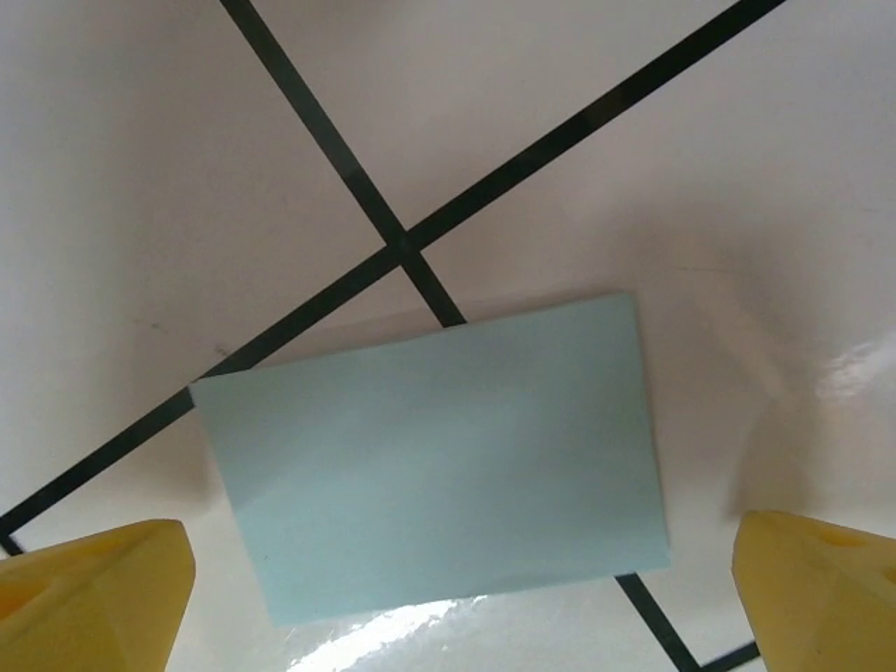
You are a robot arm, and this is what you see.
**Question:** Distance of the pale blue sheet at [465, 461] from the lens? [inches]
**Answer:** In camera coordinates, the pale blue sheet at [465, 461] has a depth of 4.0 in.

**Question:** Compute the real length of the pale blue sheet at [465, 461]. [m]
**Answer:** The length of the pale blue sheet at [465, 461] is about 0.078 m.

